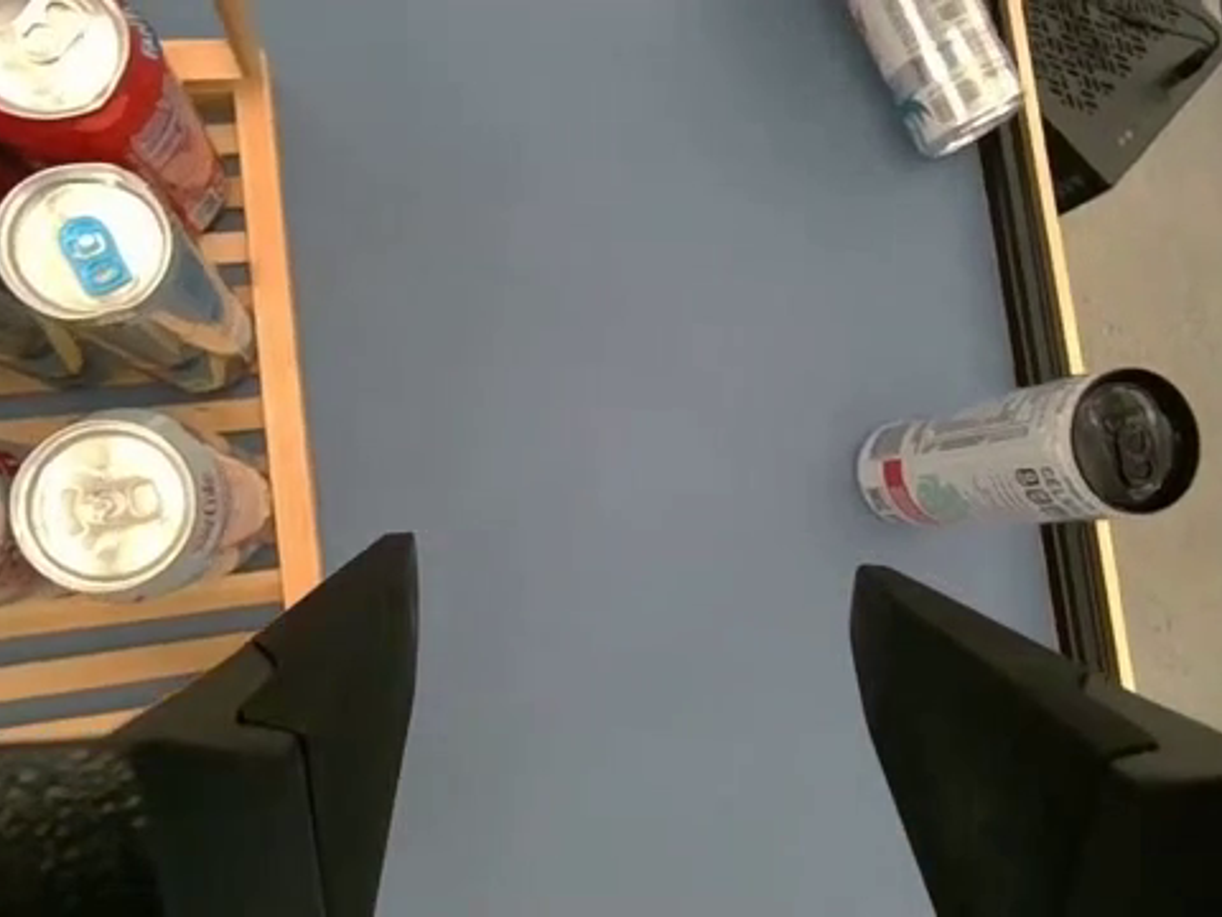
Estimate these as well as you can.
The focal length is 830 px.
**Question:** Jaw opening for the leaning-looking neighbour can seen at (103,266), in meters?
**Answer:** Close to 0.047 meters.

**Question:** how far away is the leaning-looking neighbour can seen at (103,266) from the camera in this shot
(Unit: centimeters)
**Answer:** Close to 26.0 centimeters.

